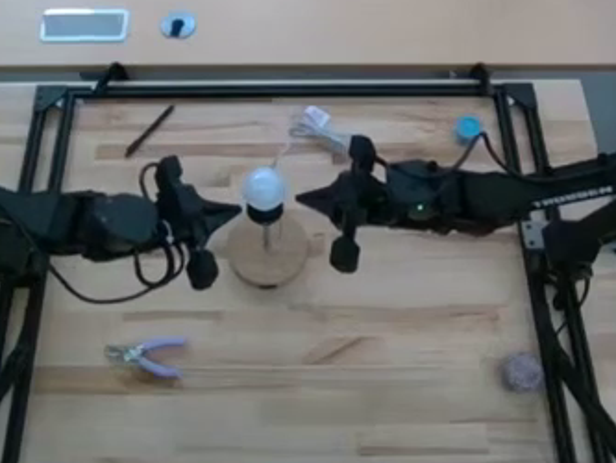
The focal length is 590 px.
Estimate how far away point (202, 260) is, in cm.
77.0
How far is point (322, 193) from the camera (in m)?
0.836
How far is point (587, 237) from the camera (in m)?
0.855
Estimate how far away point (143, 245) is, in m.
0.771
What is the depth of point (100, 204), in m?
0.686
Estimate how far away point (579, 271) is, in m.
0.904
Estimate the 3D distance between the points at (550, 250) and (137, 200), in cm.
63.4
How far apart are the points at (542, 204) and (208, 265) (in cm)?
42.7
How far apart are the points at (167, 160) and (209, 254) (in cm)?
15.0
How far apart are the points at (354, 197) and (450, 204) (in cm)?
12.0
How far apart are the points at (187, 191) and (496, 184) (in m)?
0.392
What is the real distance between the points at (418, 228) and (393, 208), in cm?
4.4
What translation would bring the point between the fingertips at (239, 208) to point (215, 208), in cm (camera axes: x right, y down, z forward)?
-3.3, -0.2, -2.7
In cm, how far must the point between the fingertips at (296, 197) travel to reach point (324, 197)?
4.2
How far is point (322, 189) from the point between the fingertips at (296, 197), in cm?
4.4
